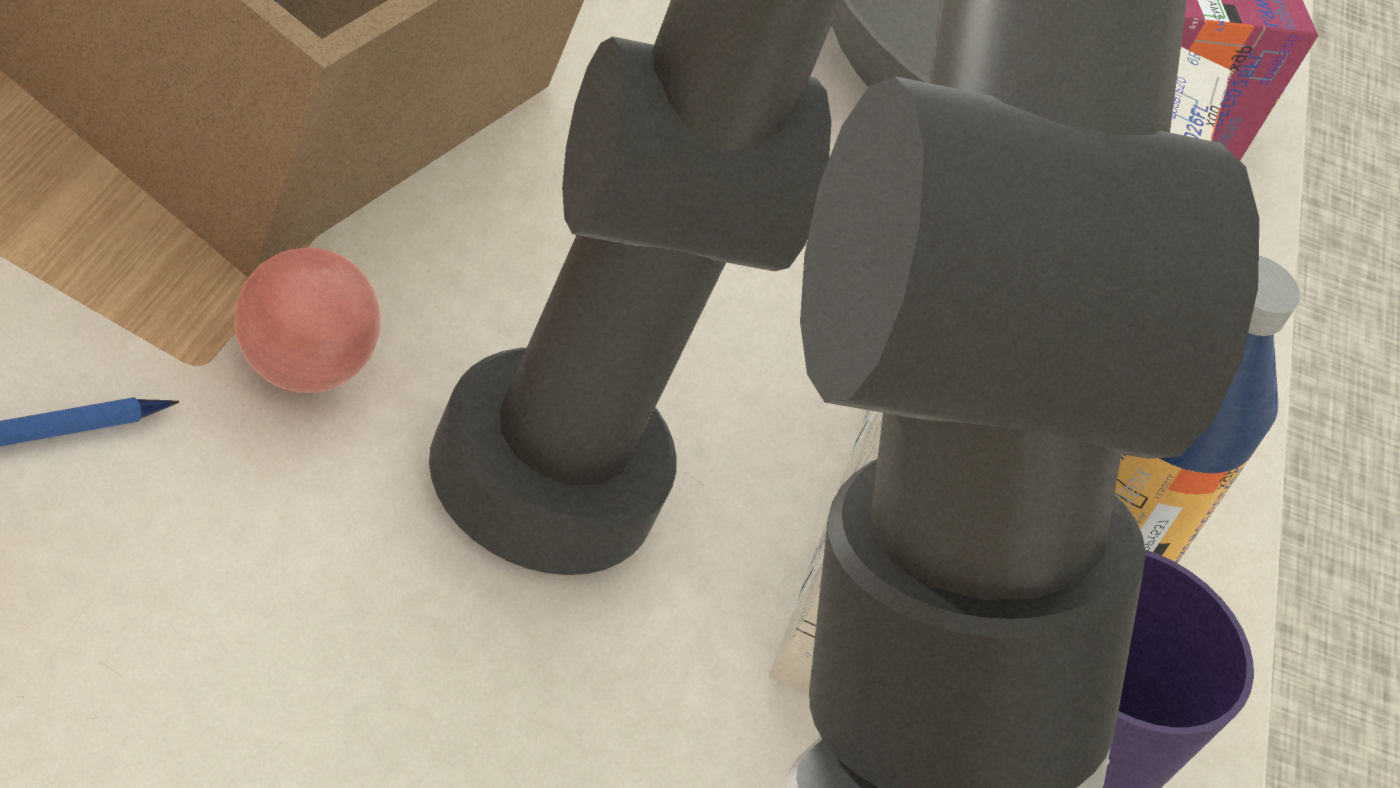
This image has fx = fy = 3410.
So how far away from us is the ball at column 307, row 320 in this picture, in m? 1.30 meters
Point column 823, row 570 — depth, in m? 0.79 meters
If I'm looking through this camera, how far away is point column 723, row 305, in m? 1.46 meters
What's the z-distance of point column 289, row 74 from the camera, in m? 1.30 meters
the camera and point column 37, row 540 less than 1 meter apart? no
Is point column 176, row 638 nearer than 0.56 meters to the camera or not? no
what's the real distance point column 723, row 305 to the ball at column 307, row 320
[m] 0.22 meters
